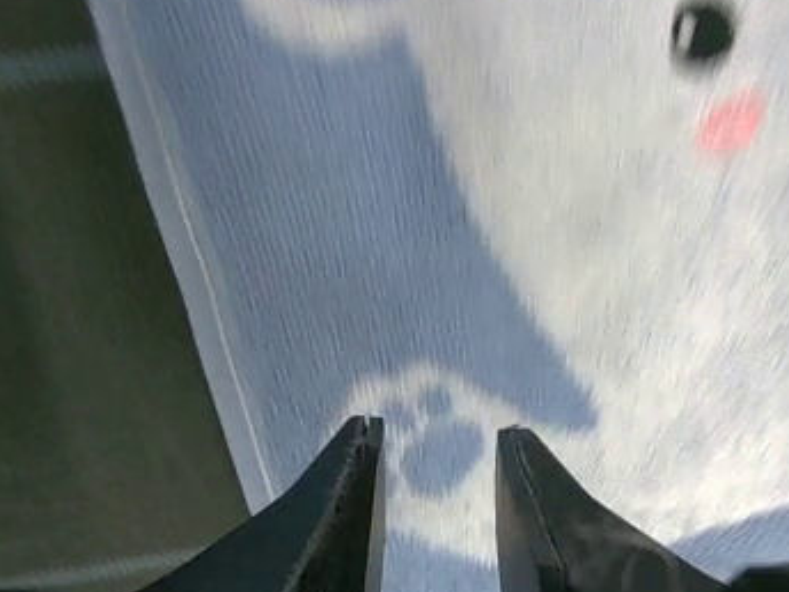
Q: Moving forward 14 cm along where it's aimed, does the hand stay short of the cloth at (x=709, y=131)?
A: no
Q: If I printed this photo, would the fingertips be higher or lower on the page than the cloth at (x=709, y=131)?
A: lower
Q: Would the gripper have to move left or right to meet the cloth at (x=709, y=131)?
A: right
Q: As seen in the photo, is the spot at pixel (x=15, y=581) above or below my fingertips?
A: below
